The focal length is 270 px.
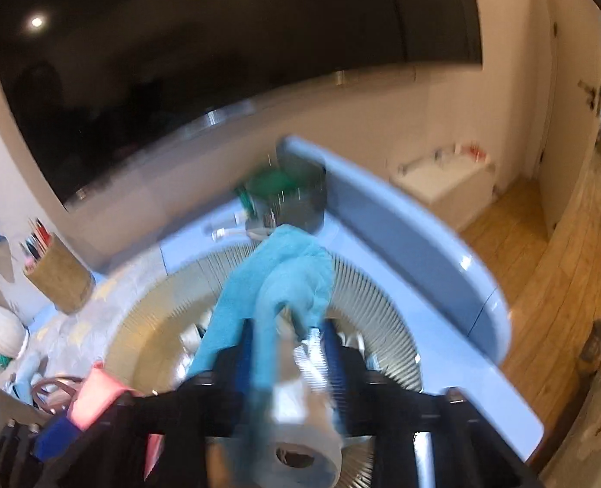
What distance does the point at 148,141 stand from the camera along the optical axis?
26.9 cm

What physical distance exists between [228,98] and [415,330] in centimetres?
34.4

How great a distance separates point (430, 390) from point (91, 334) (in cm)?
43.7

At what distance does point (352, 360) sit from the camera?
0.291 ft

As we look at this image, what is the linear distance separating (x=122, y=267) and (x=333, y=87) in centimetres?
51.4

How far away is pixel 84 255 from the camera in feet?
1.244

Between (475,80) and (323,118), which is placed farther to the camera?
(475,80)

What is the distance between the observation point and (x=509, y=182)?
1465 mm

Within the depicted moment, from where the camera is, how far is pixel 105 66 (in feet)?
0.610

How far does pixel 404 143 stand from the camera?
26.20 inches

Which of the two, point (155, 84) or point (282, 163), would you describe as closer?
point (155, 84)

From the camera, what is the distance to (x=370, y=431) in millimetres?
61

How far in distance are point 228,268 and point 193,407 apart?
0.211m

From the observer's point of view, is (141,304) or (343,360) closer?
(343,360)

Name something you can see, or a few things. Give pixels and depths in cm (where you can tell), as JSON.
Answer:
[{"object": "teal cloth", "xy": [279, 272]}, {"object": "pink packet", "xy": [97, 398]}, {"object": "bowl", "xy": [370, 298], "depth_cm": 21.0}]

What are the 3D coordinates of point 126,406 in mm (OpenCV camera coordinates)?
(-56, 52, 60)

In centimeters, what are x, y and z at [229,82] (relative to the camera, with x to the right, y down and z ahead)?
(-8.5, -20.4, 28.1)

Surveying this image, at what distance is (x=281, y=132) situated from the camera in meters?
0.472
